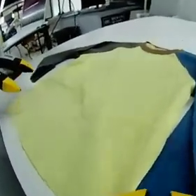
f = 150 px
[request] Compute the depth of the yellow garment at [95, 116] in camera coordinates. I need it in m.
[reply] 0.232m
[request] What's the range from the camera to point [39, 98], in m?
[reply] 0.332m
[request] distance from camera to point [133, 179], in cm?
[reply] 13.9cm
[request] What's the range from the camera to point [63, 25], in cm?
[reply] 278.5cm
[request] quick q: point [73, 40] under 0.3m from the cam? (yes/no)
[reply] no
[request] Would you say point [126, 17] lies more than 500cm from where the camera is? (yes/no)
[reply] no
